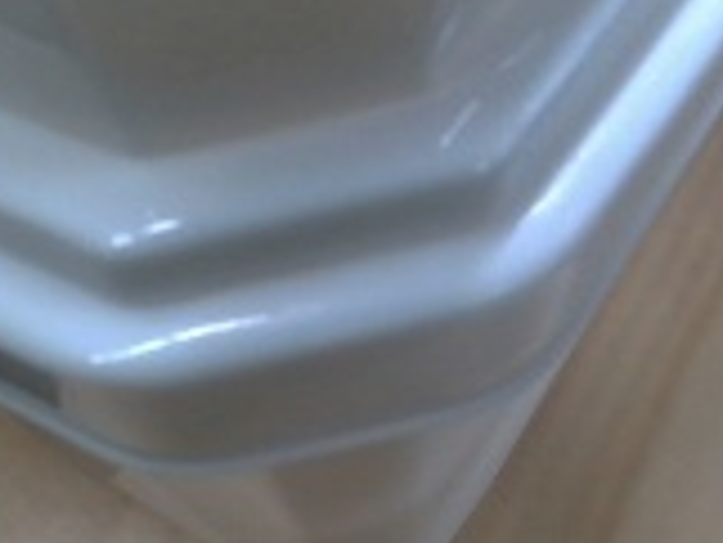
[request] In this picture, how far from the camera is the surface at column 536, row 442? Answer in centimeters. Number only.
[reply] 17.3
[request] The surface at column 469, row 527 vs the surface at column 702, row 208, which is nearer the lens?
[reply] surface at column 469, row 527
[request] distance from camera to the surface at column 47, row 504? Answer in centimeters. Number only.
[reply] 17.2
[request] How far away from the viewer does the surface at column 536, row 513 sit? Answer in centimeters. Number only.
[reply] 16.7
